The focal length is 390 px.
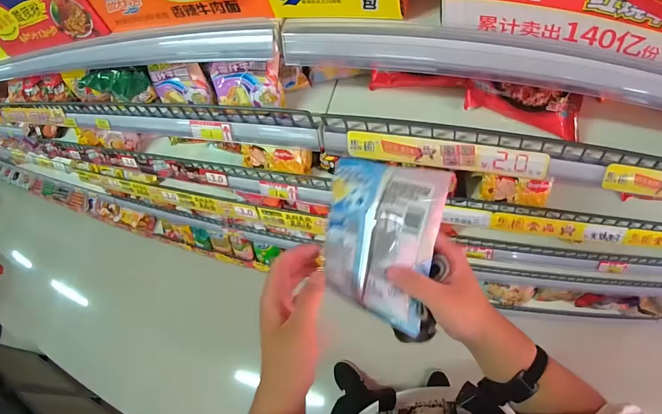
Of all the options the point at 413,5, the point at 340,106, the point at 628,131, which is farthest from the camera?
the point at 340,106

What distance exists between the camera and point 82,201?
6.314 ft

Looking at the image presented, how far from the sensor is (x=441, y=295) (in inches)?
14.36

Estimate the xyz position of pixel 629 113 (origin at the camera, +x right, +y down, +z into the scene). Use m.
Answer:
(0.402, -0.120, 0.399)

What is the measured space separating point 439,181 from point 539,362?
0.25 metres

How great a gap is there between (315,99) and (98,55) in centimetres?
38.9

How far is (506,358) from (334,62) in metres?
0.47

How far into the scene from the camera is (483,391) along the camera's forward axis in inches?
16.29

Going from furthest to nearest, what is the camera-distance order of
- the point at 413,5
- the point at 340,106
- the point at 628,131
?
the point at 340,106 → the point at 628,131 → the point at 413,5

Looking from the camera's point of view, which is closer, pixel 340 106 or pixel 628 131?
pixel 628 131

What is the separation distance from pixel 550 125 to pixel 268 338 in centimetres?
44.7

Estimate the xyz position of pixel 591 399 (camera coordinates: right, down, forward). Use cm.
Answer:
(29.5, 23.5, 33.6)

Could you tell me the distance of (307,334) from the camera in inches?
13.96

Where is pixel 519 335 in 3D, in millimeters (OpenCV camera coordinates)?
(201, 144, 370)

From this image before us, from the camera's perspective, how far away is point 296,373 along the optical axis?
352mm

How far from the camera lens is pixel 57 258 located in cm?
217.7

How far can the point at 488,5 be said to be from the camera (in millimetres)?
291

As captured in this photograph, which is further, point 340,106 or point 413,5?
point 340,106

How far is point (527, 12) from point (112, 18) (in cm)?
53.3

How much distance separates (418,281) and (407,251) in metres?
0.03

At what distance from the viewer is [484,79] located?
48.4cm

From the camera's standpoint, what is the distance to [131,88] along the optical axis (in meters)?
0.58
